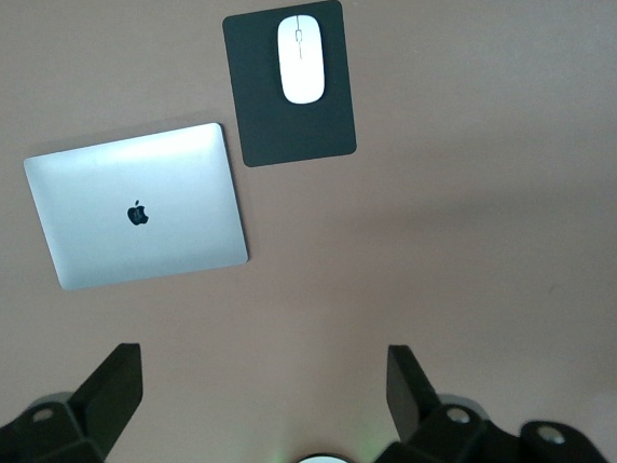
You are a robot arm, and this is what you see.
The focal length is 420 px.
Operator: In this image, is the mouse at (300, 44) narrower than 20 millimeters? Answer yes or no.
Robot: no
